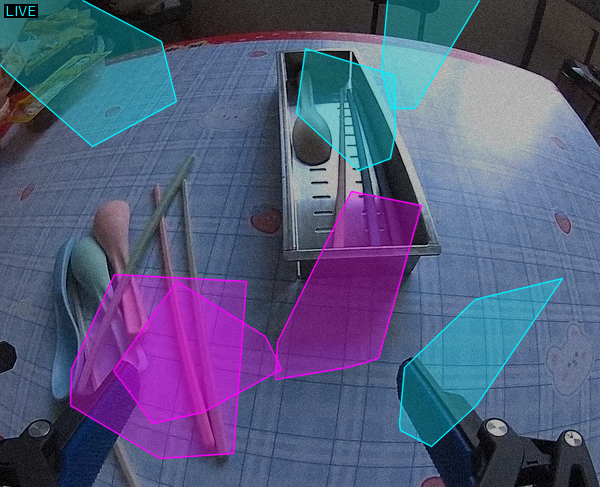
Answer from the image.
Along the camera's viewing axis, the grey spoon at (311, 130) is twenty-eight centimetres out.
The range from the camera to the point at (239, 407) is seventeen centimetres.
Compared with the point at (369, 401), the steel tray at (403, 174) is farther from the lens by five centimetres.
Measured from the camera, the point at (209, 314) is twenty-one centimetres away.
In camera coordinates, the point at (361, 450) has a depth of sixteen centimetres.
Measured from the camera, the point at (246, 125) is thirty-two centimetres away.
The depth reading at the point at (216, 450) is sixteen centimetres.
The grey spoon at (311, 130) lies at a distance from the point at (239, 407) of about twenty-three centimetres.
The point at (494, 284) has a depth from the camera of twenty-one centimetres.
